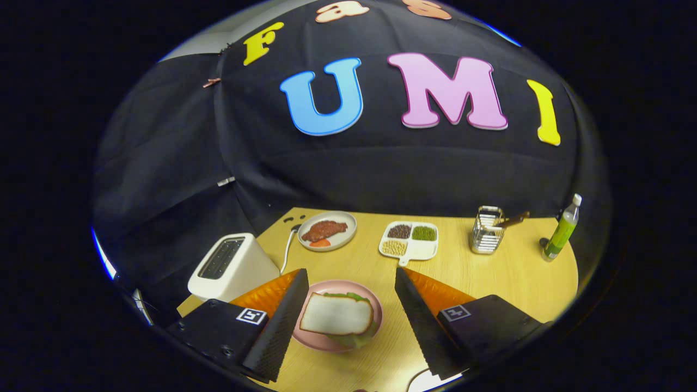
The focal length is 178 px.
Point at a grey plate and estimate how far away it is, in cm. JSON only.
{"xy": [349, 217], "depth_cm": 59.2}
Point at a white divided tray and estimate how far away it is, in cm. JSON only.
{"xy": [409, 241], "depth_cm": 44.7}
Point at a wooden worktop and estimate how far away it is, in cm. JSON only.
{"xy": [490, 271], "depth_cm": 29.2}
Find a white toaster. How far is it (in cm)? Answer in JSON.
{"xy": [231, 270], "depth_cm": 23.4}
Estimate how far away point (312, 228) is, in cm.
56.2
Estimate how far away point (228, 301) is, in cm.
19.1
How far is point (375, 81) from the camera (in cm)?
40.2
